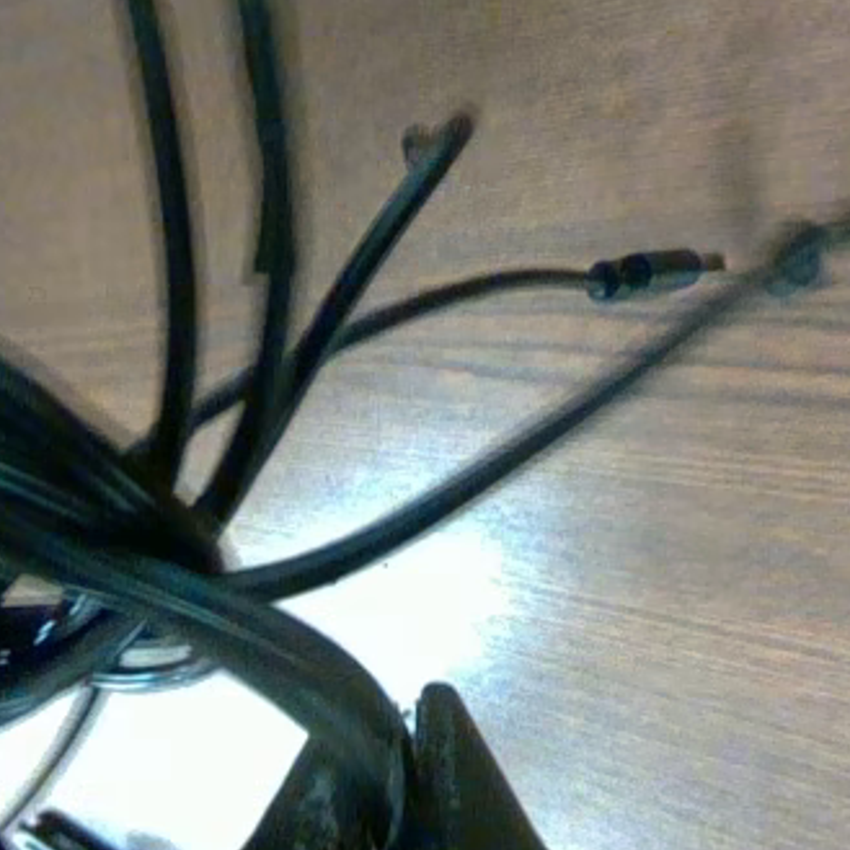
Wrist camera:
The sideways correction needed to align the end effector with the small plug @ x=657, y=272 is 65 mm to the right.
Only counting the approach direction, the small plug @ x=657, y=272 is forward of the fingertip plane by 148 mm.
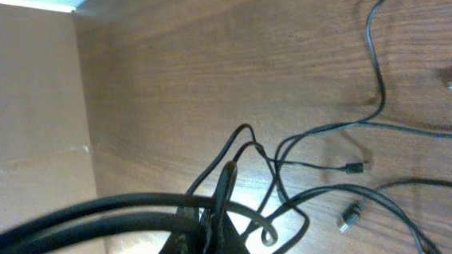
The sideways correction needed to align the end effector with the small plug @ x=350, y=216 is 153 mm to the right.
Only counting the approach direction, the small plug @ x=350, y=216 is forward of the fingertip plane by 141 mm.
